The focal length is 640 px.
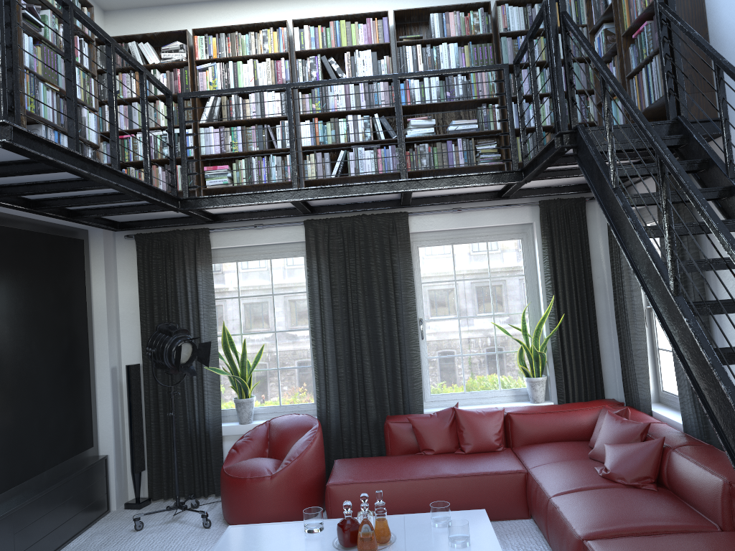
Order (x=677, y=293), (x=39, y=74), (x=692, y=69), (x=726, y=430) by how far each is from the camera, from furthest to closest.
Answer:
(x=39, y=74), (x=692, y=69), (x=677, y=293), (x=726, y=430)

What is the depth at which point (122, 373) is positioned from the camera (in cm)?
578

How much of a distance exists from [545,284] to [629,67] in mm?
2044

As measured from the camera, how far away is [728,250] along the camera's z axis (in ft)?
6.85

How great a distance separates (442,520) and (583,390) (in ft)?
7.24

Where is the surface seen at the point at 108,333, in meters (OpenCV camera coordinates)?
(-2.27, 0.73, 5.57)

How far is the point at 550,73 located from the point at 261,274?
3232 mm

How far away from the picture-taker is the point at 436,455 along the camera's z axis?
16.3 feet

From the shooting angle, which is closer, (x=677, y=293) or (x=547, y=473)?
(x=677, y=293)

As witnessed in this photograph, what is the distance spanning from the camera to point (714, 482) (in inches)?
131

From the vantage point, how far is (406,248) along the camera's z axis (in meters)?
5.65

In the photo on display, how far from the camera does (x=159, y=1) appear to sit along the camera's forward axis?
19.3 feet

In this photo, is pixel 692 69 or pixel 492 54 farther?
pixel 492 54

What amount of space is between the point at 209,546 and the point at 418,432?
1.75 m

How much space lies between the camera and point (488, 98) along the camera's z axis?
5.51m

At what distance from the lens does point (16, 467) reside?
430 cm

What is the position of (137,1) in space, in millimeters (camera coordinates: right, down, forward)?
(-2125, -2294, 5876)

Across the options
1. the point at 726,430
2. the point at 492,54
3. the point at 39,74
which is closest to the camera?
the point at 726,430

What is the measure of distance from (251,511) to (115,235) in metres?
2.79

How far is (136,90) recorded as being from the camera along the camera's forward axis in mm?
5674

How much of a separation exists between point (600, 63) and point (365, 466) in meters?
3.29

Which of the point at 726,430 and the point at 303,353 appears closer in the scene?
the point at 726,430

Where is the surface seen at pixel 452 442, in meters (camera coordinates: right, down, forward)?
(0.67, 1.52, 5.03)
